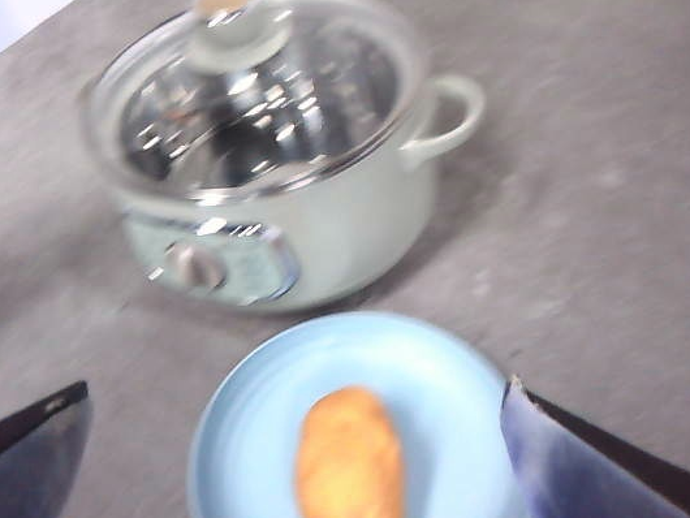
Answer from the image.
As for the lid at (255, 94) and the orange-brown potato at (348, 467), the farther away is the lid.
The 3D distance between the lid at (255, 94) and the orange-brown potato at (348, 467) comes to 12.8 in.
Lengthwise, the lid at (255, 94) comes in at around 8.8 in.
